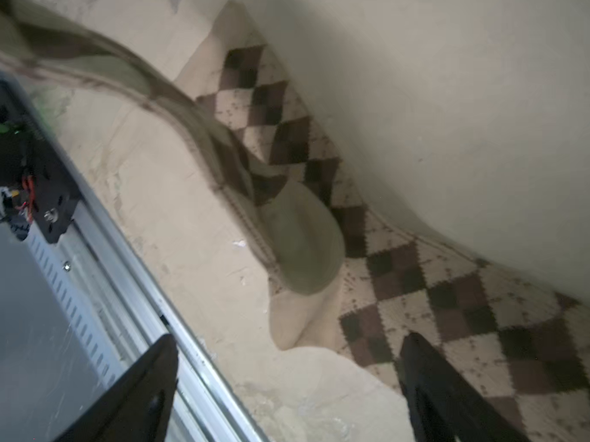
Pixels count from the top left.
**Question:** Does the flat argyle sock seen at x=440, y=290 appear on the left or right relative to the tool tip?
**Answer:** Right.

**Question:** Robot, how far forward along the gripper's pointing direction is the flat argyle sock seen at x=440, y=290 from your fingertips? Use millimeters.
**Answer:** Approximately 41 mm.

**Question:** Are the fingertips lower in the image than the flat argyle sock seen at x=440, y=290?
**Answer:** Yes.

